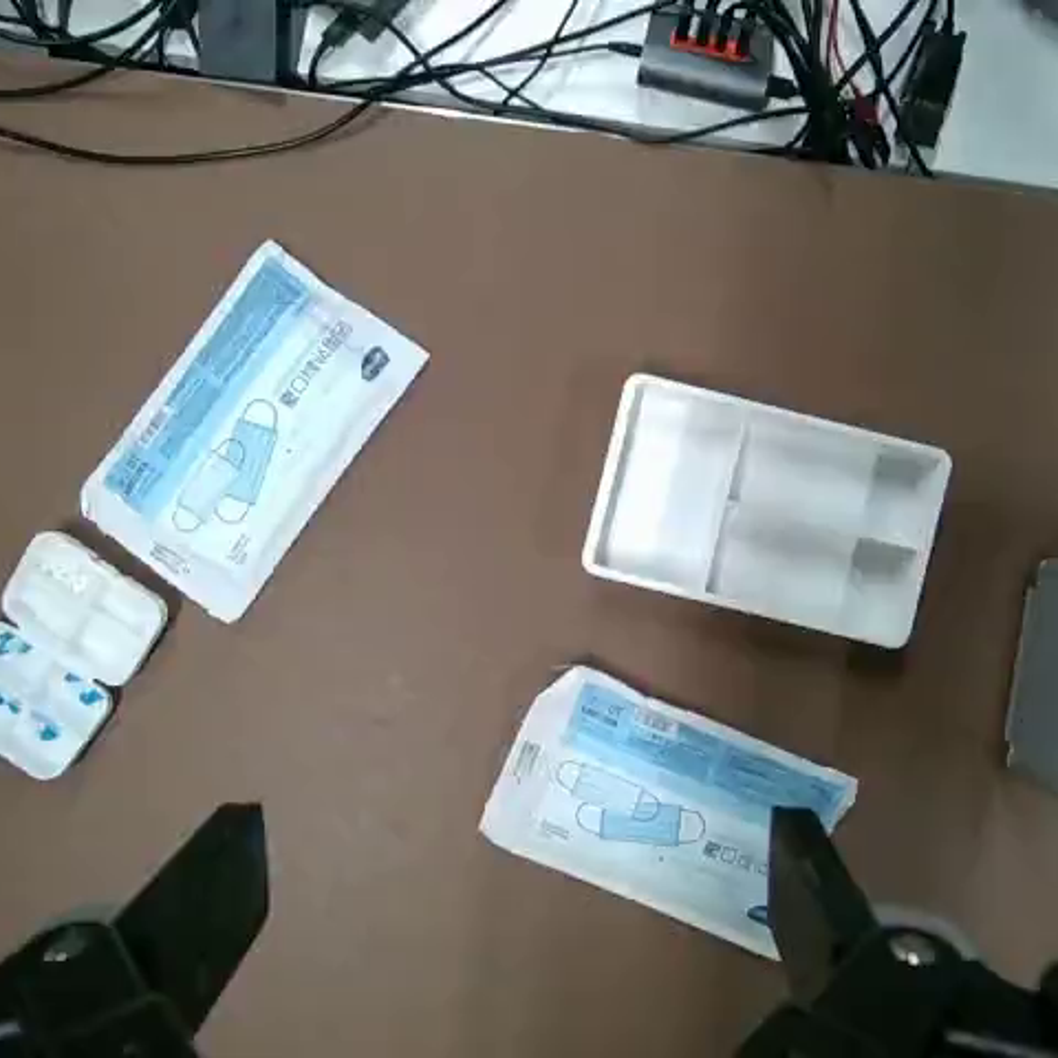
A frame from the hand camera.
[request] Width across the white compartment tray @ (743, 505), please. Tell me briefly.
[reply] For the white compartment tray @ (743, 505), the width is 14.4 centimetres.
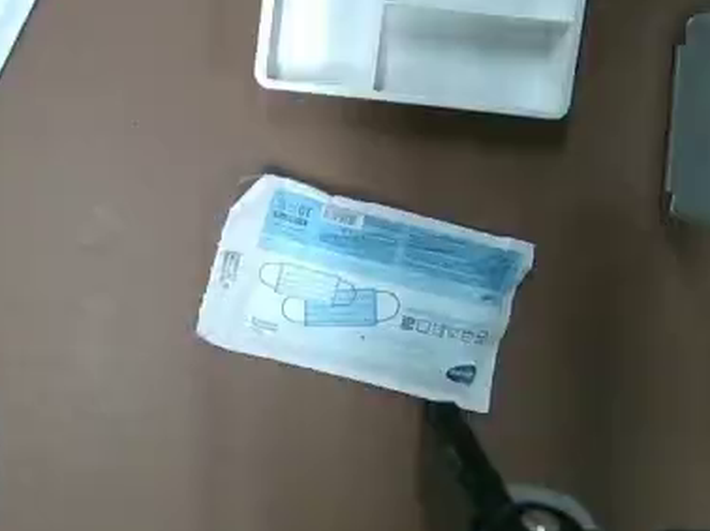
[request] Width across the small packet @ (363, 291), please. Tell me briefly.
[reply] For the small packet @ (363, 291), the width is 13.9 centimetres.
